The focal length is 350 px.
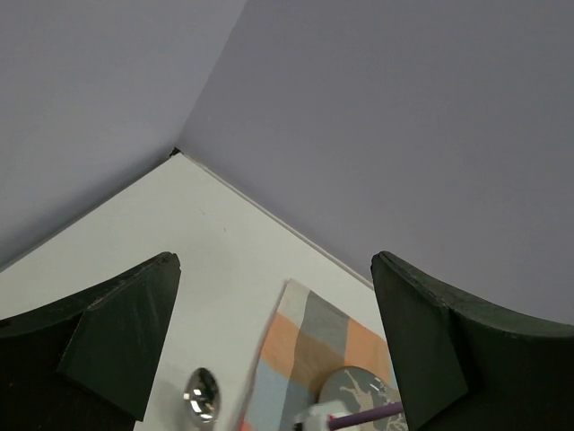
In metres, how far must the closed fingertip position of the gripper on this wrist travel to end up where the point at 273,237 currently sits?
0.613

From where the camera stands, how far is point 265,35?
0.657m

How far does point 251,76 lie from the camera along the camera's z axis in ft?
2.295

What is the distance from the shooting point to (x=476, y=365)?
0.230ft

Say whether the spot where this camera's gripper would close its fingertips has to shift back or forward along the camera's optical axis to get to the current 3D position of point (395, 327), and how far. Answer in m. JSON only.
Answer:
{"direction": "back", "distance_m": 0.027}

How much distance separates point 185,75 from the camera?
605mm

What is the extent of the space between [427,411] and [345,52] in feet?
2.163

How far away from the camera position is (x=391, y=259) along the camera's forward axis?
0.435 ft

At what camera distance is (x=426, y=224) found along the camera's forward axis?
77.6 cm

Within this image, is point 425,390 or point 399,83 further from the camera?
point 399,83

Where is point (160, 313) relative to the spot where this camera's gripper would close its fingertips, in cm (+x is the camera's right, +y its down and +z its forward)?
(-4.2, 1.8, -1.9)

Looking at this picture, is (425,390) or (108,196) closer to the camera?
(425,390)

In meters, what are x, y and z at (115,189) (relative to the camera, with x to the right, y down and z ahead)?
(-0.320, -0.058, 0.640)

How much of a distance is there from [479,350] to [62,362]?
0.286ft

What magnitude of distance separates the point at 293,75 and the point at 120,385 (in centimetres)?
67.2

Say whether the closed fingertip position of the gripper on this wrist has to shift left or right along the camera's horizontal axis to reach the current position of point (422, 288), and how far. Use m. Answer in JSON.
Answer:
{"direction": "right", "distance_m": 0.044}

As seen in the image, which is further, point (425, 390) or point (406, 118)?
point (406, 118)

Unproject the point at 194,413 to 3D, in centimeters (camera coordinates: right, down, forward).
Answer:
(-10.7, 21.7, 39.1)

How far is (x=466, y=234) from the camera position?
766mm

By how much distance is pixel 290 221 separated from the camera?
0.844m

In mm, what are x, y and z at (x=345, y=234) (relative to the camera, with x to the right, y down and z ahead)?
(133, 33, 831)

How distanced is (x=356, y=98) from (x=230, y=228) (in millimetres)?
353

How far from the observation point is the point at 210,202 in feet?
2.361

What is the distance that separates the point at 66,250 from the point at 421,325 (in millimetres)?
490

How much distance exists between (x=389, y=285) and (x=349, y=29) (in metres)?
0.620

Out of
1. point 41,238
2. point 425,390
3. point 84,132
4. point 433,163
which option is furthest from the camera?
point 433,163

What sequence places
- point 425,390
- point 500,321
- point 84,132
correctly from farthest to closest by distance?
point 84,132 → point 425,390 → point 500,321
